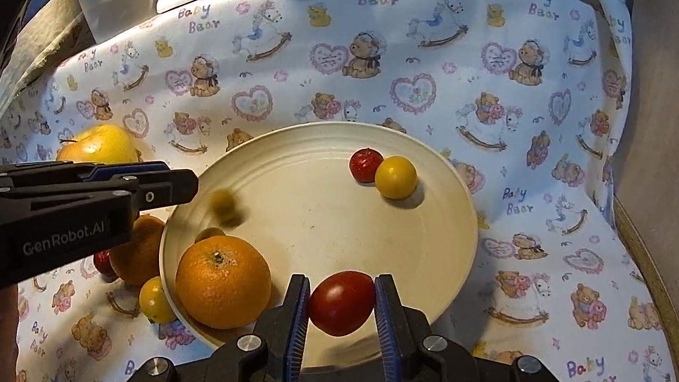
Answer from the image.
**Scanning the image from left to right, is the large yellow fruit located at <224, 278> passed before the small yellow fruit located at <396, 177>?**
Yes.

**In image terms, which way, left or right, should the gripper shift to go from the large yellow fruit located at <224, 278> over to the small yellow fruit located at <396, 177>?**
Right.

**If you ran a tape measure from the lens to each object, which of the small yellow fruit located at <396, 177> or the large yellow fruit located at <224, 278> would give the larger reading?**
The small yellow fruit.

